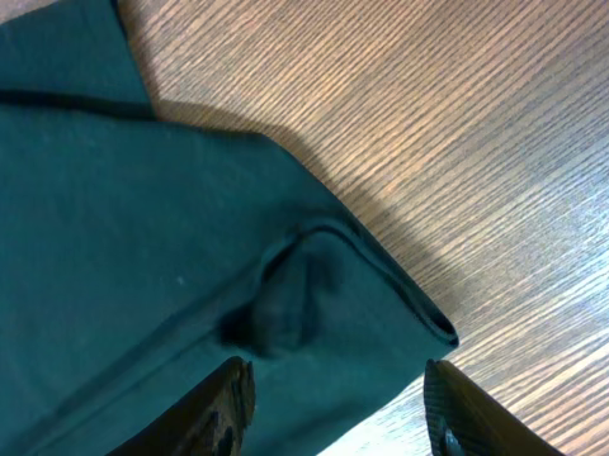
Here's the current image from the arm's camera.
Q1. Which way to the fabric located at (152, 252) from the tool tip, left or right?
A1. Left.

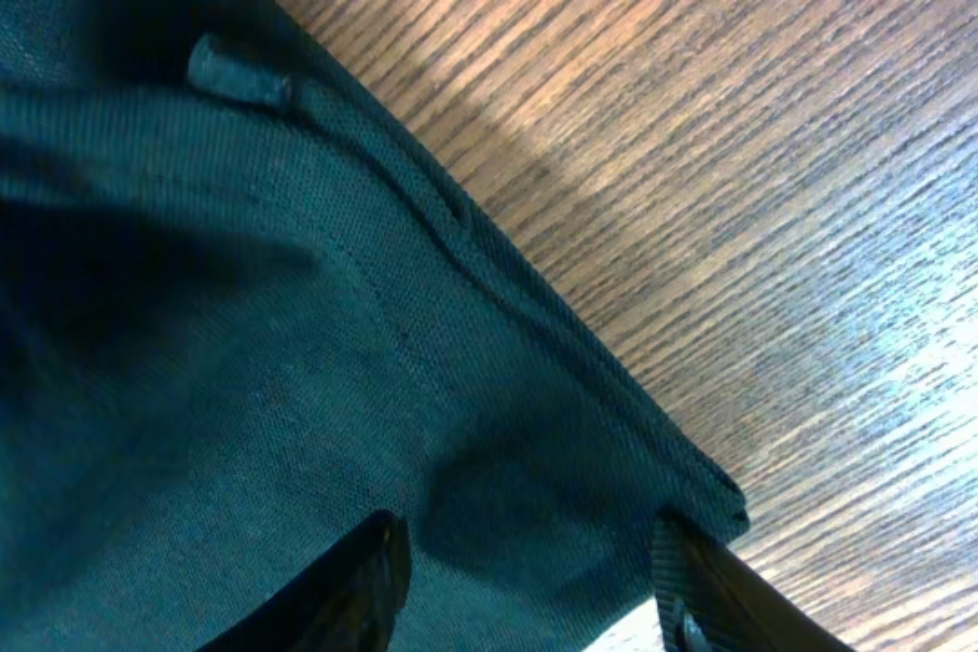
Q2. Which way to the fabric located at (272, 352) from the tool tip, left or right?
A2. Left.

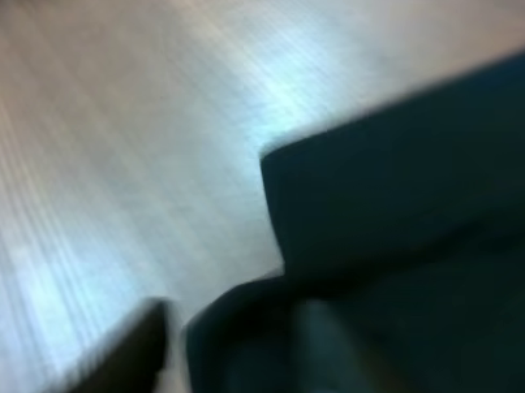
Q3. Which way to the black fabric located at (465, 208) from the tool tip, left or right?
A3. Right.

